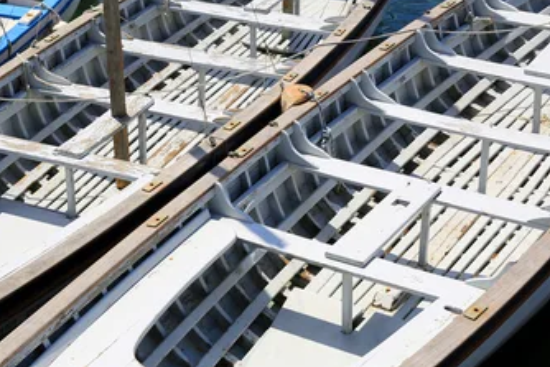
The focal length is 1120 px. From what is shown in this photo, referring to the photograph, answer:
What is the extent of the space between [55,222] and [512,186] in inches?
200

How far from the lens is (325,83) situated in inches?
502

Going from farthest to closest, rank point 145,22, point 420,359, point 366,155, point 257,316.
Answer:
point 145,22, point 366,155, point 257,316, point 420,359

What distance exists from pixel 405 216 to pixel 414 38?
4.43 metres

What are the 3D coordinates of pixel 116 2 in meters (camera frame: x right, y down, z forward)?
(-1.58, -1.80, 11.02)

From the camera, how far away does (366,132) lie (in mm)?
12824

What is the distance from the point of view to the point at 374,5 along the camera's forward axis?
15.1 meters

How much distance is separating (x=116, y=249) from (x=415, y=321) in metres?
2.57

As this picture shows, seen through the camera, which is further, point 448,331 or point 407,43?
point 407,43

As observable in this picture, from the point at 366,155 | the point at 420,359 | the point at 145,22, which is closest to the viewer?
the point at 420,359

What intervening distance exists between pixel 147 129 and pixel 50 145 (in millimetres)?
1632

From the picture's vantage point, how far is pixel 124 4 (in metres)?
15.0

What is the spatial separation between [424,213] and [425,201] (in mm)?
278

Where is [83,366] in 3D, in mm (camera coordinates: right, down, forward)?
(-1469, 1401, 8516)

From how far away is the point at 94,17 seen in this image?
1425cm

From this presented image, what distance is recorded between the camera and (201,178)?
10.6m

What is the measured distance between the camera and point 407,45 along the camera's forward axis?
13.8 m

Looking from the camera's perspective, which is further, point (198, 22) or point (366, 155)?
point (198, 22)

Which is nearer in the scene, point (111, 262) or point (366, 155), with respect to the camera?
point (111, 262)

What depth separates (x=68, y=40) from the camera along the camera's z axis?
13.7 metres

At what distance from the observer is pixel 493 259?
37.7 ft

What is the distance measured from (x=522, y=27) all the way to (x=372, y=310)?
20.2 ft

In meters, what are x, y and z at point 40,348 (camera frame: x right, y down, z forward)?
(-1.83, 1.29, 8.65)
